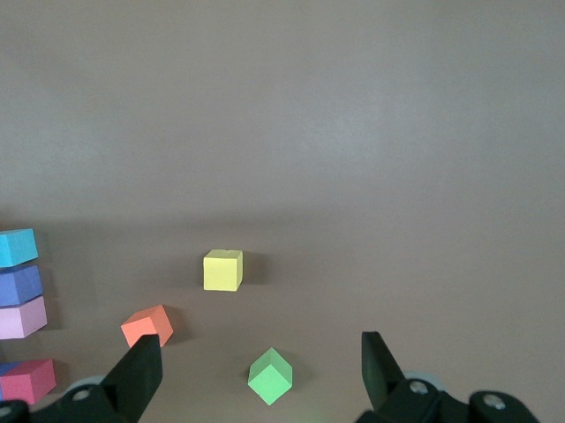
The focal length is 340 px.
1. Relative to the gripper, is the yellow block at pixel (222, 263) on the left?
Yes
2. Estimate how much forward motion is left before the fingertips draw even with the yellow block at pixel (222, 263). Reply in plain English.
The forward distance from the fingertips along the tool axis to the yellow block at pixel (222, 263) is 424 millimeters.
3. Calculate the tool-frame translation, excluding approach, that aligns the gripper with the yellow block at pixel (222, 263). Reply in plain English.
The sideways and vertical offset from the gripper's axis to the yellow block at pixel (222, 263) is 92 millimeters left and 78 millimeters down.
